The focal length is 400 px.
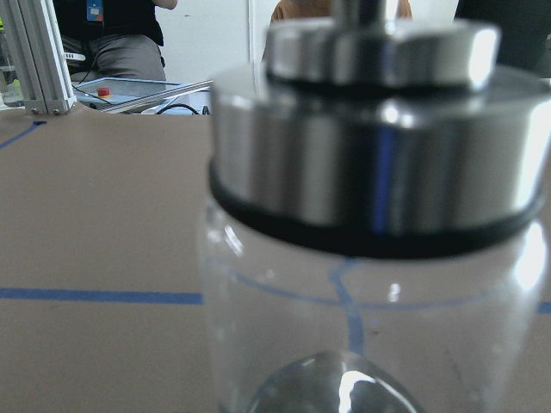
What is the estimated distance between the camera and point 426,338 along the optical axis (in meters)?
0.232

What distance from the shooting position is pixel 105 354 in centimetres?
21.8

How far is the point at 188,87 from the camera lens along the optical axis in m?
0.971

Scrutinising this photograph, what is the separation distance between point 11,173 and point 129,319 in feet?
0.939

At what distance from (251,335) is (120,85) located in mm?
1014

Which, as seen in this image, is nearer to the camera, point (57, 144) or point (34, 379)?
point (34, 379)

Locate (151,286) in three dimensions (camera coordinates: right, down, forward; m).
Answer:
(-0.083, 0.055, 0.266)

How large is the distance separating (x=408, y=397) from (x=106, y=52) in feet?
5.060

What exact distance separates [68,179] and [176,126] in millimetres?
186

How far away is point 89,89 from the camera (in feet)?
3.373

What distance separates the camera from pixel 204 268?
11.18 inches

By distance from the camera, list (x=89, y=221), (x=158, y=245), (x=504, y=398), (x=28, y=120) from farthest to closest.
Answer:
(x=28, y=120), (x=89, y=221), (x=158, y=245), (x=504, y=398)

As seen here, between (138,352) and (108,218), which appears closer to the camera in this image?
(138,352)

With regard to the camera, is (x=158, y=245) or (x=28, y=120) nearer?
(x=158, y=245)

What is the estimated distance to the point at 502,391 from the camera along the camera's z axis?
0.651 feet

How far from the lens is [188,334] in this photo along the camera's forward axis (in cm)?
23.0

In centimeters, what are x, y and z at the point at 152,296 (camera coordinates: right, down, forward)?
(-8.0, 5.9, 25.8)

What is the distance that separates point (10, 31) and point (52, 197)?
0.310 m

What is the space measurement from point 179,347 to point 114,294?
0.221 feet

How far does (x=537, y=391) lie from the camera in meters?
0.197

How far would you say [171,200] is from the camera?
0.373 meters

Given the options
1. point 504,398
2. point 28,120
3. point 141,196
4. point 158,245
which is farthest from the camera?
point 28,120

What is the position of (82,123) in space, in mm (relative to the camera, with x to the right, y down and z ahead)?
(-278, -117, 569)
